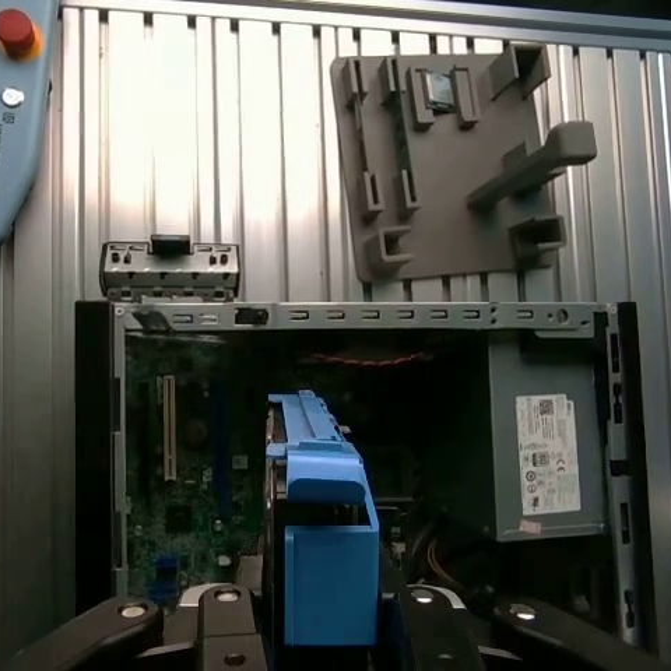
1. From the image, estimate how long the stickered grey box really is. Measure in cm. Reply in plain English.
A ruler laid along the stickered grey box would read about 11.6 centimetres.
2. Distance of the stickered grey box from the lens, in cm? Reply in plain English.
In camera coordinates, the stickered grey box has a depth of 36.2 centimetres.
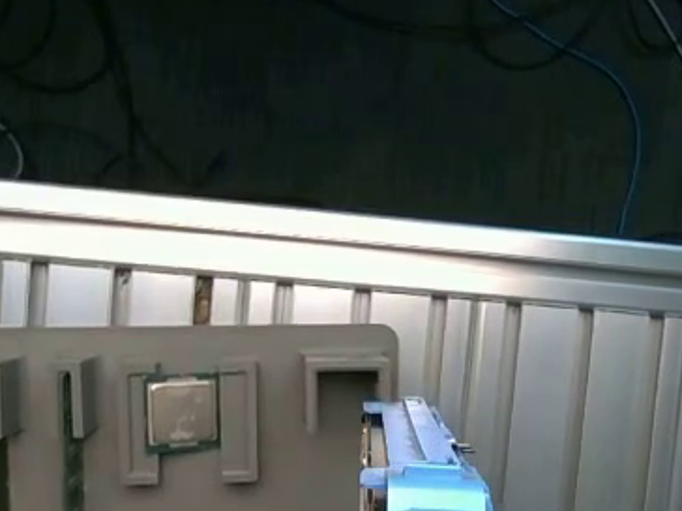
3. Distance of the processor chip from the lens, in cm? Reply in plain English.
In camera coordinates, the processor chip has a depth of 35.3 centimetres.
